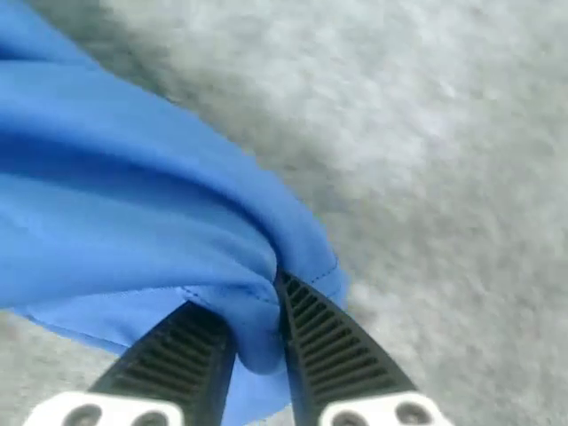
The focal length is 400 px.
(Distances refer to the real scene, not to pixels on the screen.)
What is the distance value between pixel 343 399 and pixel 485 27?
0.145m

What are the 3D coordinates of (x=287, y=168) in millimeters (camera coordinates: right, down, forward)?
(-2, -19, 165)

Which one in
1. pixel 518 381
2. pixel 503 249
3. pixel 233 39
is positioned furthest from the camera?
pixel 518 381

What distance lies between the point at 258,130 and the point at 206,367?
0.098 metres

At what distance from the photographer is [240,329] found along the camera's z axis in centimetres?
11.4

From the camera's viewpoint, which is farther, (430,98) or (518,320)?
(518,320)

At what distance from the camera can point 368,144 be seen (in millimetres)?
164

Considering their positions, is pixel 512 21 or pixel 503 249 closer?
pixel 512 21

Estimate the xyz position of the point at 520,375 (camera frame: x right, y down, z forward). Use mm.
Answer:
(115, 82, 202)

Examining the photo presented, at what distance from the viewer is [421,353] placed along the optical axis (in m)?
0.195

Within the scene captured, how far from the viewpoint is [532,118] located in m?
0.164

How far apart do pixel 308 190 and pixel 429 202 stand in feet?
0.172

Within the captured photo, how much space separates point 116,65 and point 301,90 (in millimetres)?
70

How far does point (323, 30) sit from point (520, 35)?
0.076 m

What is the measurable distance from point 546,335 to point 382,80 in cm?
14.8

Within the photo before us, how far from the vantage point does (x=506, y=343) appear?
0.196 m

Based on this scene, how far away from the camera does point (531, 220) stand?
17.7 centimetres

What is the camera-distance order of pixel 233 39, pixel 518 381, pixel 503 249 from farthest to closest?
pixel 518 381, pixel 503 249, pixel 233 39

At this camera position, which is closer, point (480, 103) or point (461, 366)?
point (480, 103)

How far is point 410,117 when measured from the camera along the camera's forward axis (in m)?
0.161

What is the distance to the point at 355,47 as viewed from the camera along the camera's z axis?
0.153 m

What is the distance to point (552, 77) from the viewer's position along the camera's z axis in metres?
0.159

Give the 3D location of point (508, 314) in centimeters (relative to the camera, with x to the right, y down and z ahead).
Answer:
(10.3, 4.8, 19.1)
